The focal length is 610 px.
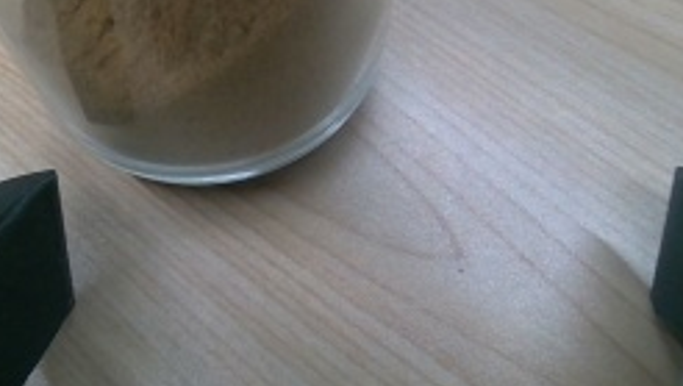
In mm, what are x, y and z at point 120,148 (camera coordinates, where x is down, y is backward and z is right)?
(-8, -111, -42)

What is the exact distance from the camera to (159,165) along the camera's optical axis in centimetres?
11.6

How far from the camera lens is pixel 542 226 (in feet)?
0.431

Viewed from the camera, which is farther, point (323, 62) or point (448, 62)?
point (448, 62)

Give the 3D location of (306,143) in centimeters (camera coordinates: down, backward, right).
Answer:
(-1.0, -12.2, -0.7)

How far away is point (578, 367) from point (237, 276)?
0.224 ft

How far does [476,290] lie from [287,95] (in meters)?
0.056

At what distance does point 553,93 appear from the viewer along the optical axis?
14.4cm

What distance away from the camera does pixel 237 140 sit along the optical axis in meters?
0.109

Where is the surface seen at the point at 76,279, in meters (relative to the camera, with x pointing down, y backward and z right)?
(0.018, -0.123, -0.055)

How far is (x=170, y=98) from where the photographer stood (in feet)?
0.303

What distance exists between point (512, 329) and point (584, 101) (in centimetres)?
5.7

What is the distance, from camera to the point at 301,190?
0.132 m

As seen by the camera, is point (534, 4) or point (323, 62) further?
point (534, 4)

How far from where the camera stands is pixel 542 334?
0.402ft

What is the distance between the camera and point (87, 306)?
0.396 feet

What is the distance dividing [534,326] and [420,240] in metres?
0.027

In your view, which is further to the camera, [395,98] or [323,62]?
[395,98]

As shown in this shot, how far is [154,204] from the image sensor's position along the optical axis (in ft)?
0.425

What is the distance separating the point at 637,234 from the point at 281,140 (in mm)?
77

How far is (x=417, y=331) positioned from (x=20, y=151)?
9.6cm
